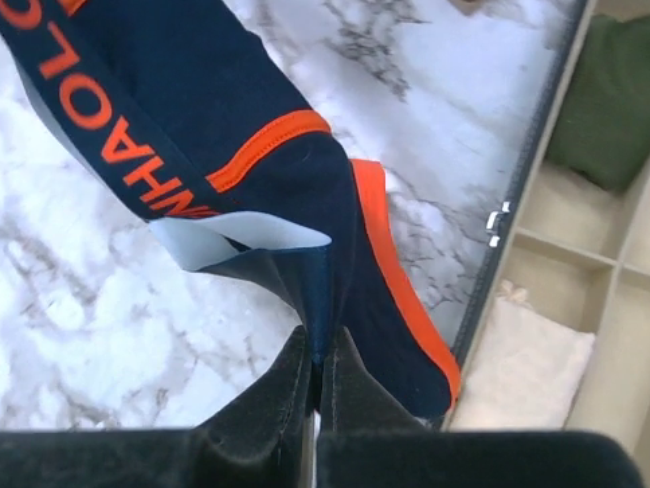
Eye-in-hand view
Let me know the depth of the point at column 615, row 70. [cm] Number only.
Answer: 29.2
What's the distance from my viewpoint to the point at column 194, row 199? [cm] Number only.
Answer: 19.8
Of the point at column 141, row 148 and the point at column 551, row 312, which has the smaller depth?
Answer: point at column 141, row 148
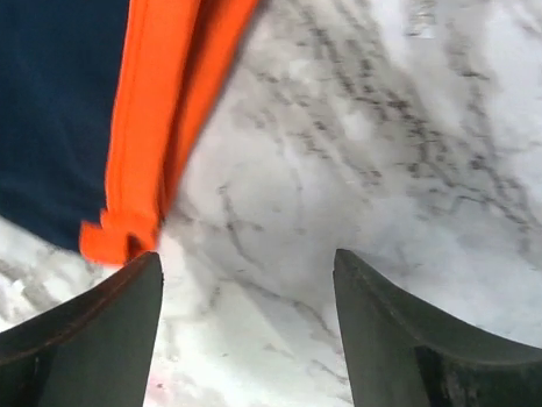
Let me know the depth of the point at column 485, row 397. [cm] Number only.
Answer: 4.9
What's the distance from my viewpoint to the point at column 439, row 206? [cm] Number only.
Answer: 13.6
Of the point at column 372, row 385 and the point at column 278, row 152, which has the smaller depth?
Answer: point at column 372, row 385
